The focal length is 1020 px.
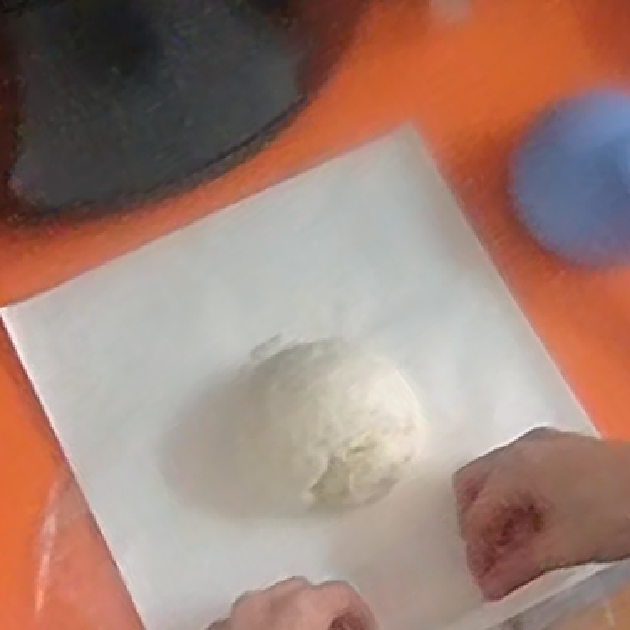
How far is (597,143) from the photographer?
0.528 meters

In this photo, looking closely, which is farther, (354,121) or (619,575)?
(354,121)

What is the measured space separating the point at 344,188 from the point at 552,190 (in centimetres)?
11.5

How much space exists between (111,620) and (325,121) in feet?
1.006

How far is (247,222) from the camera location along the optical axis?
0.584m

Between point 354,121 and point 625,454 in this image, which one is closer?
point 625,454

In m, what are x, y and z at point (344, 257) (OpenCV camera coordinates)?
(0.016, -0.032, 0.574)

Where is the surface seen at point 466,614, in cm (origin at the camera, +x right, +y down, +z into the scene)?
(7.6, 15.0, 50.5)

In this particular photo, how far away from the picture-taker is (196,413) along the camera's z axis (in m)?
0.541

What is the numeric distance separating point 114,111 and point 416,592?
29.8 cm

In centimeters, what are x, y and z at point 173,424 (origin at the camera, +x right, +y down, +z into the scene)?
(-7.4, 5.8, 53.9)

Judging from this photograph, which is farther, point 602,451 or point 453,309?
point 453,309

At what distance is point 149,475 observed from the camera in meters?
0.532

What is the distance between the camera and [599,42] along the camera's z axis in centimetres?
60.3

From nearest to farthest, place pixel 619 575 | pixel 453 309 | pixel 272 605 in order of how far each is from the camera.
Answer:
pixel 272 605
pixel 619 575
pixel 453 309

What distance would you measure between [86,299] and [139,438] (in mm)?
83

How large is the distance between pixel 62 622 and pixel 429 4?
396mm

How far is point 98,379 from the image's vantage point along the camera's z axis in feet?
1.787

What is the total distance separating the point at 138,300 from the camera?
1.852 ft

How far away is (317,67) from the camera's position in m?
0.604

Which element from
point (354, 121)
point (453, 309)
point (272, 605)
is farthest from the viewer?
point (354, 121)

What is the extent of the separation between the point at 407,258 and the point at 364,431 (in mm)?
118

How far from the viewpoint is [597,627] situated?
1.647 ft
